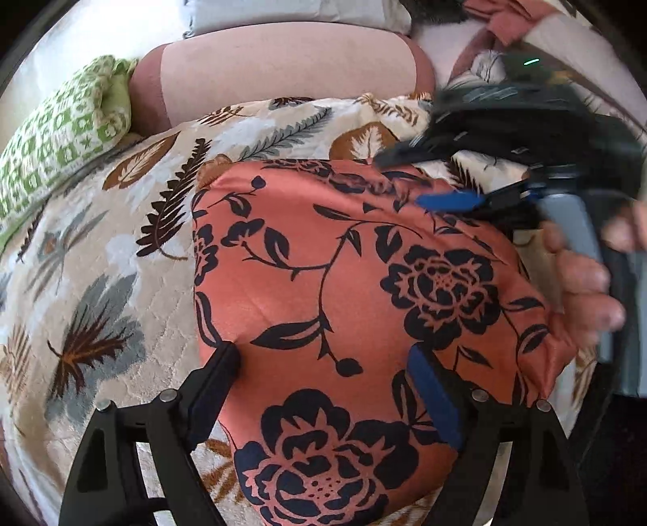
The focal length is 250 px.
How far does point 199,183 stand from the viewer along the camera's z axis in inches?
7.35

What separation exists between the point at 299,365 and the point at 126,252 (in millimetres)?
224

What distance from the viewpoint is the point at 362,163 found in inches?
9.40

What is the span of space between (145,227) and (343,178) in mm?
215

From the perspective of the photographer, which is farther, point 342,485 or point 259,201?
point 259,201

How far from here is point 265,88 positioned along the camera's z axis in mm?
415

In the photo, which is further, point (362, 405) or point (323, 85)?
point (323, 85)

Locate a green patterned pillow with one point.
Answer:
(61, 130)

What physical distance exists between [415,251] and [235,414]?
0.136 m

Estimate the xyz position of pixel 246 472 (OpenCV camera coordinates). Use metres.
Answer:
(-0.035, 0.089, 0.083)

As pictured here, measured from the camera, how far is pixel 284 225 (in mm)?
152

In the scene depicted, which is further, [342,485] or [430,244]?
[430,244]

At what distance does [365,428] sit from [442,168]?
0.349m

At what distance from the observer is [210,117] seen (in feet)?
1.211

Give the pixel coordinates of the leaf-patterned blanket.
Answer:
(101, 259)

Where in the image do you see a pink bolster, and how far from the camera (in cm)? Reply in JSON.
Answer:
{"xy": [283, 69], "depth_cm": 39.6}

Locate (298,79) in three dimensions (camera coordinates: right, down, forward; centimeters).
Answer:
(-5.4, -44.3, 42.3)

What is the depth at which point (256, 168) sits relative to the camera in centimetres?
18.3

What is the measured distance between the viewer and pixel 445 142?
112mm

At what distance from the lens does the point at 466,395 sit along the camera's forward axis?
0.069 m
